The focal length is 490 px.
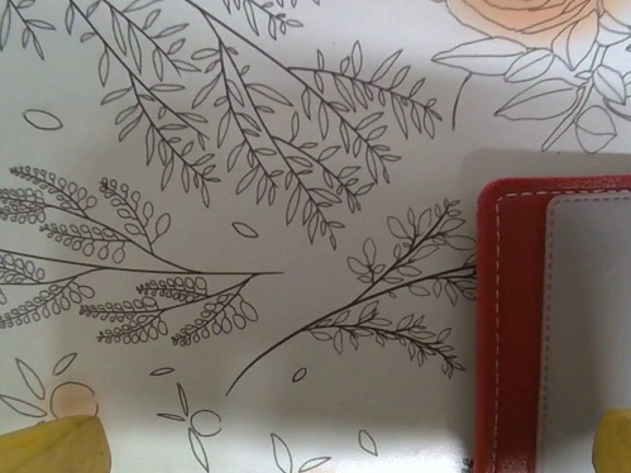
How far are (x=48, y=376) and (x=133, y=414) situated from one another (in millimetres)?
20

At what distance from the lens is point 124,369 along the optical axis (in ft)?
0.359

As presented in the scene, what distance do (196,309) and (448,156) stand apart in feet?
0.207

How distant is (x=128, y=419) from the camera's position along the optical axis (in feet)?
0.362

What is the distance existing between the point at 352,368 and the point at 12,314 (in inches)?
2.95

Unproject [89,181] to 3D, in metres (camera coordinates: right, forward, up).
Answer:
(-0.048, 0.106, 0.012)

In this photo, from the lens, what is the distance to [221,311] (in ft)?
0.353

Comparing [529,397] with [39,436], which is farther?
[529,397]

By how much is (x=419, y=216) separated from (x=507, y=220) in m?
0.018

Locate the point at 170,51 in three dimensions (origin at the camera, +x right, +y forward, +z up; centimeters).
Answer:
(-3.0, 10.4, 3.8)

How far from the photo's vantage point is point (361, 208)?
10.5 cm

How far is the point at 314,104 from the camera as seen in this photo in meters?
0.104

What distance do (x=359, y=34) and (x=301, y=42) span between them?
0.012m

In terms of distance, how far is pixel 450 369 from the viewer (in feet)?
0.351

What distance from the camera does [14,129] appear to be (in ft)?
0.348

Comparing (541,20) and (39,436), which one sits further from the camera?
(541,20)

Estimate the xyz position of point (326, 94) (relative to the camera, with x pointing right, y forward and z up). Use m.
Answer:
(0.002, 0.103, 0.029)

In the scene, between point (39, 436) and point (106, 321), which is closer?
point (39, 436)

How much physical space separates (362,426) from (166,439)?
4.4 cm

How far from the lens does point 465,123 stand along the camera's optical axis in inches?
4.05

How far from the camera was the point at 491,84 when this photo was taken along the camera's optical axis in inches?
4.02
